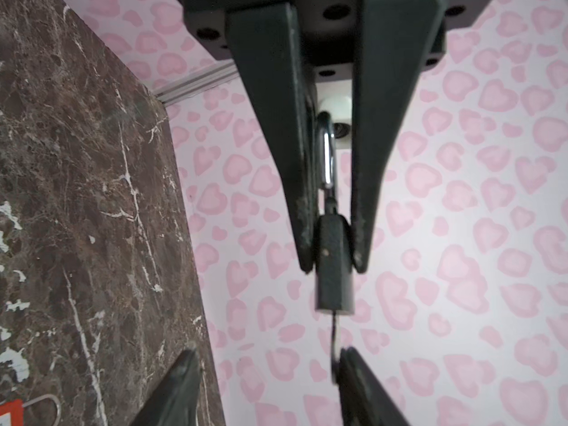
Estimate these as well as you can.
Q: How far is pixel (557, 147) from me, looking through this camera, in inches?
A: 25
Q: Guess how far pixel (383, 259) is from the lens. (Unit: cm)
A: 63
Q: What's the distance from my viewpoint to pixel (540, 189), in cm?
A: 62
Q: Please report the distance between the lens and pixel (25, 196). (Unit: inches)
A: 11
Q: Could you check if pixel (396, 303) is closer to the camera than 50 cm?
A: no
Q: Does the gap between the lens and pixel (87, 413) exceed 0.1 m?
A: yes
